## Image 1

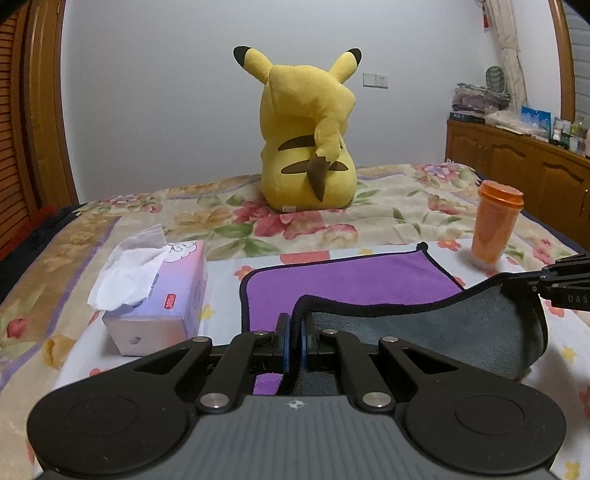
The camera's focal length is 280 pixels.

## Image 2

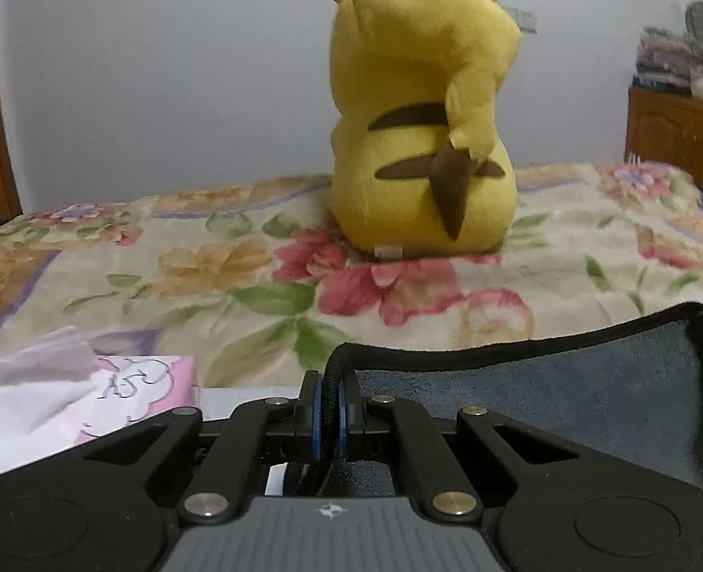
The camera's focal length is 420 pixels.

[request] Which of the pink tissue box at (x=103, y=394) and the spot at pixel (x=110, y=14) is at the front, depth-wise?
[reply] pink tissue box at (x=103, y=394)
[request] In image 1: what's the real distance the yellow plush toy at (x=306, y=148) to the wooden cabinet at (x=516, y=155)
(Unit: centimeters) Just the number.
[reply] 130.9
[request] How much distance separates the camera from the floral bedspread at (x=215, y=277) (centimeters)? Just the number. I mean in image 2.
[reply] 46.0
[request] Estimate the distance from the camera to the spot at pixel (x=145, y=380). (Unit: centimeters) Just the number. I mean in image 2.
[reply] 18.7
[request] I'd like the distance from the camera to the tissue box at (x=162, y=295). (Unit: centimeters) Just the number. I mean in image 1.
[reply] 24.3
